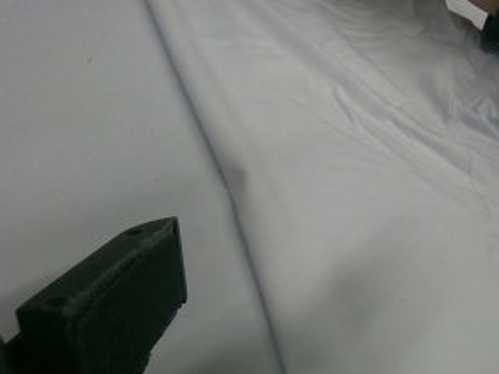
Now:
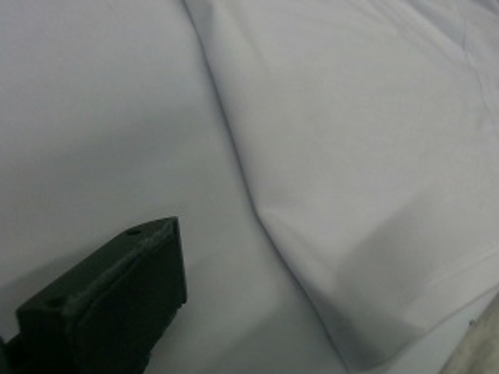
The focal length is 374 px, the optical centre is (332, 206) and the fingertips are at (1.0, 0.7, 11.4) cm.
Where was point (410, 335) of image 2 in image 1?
out of view
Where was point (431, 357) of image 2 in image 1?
out of view
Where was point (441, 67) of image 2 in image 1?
[450, 197]
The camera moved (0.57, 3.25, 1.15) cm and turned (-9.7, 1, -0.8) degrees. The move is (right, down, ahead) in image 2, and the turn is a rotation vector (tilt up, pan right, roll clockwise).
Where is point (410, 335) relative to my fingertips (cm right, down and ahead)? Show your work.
Match in image 1: out of view, so can't triangulate
Depth by eye ≈ 12.7 cm
Right of the camera = (x − centre x) × depth / focal length = (410 − 332) × 12.7 / 374 = 2.6 cm
Down from the camera = (y − centre y) × depth / focal length = (335 − 206) × 12.7 / 374 = 4.4 cm
Offset = (right, down, depth) − fingertips = (2.6, 4.4, 12.7) − (1.0, 0.7, 11.4) = (1.6, 3.7, 1.3) cm
If I closed now, would that point be between the fingertips? no
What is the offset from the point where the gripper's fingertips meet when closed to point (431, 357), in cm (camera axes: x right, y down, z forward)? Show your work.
Match in image 1: out of view, so can't triangulate
Depth by eye ≈ 13.0 cm
Right of the camera = (x − centre x) × depth / focal length = (431 − 332) × 13.0 / 374 = 3.4 cm
Down from the camera = (y − centre y) × depth / focal length = (357 − 206) × 13.0 / 374 = 5.2 cm
Offset = (right, down, depth) − fingertips = (3.4, 5.2, 13.0) − (1.0, 0.7, 11.4) = (2.4, 4.5, 1.6) cm
If I closed now, would that point be between the fingertips? no
